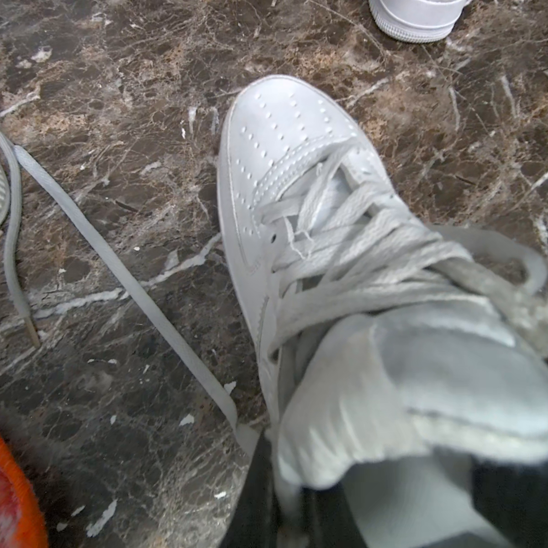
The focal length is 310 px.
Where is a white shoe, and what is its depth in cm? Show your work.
Location: (418, 21)
Endpoints: (375, 21), (455, 21)
Span in pixels = 455 − 375 = 80 px
True span ≈ 6.6 cm
Distance = focal length × true span ÷ span in pixels = 310 × 6.6 ÷ 80 = 25.6 cm
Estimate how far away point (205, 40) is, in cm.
25.7
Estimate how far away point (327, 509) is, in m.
0.064
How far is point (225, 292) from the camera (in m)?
0.197
